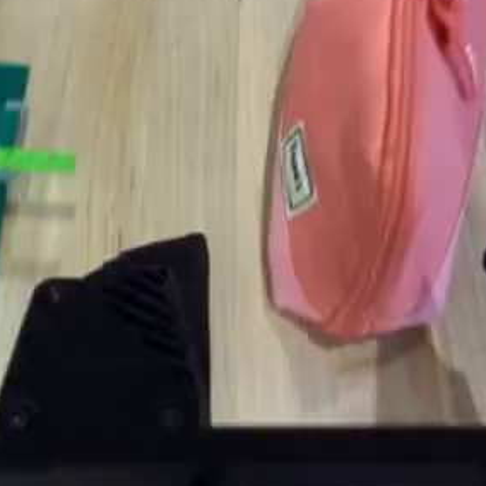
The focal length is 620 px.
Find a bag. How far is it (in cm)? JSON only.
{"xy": [385, 81], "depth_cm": 23.6}
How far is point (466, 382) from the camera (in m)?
0.28
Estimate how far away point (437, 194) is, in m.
0.24
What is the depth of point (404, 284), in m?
0.24
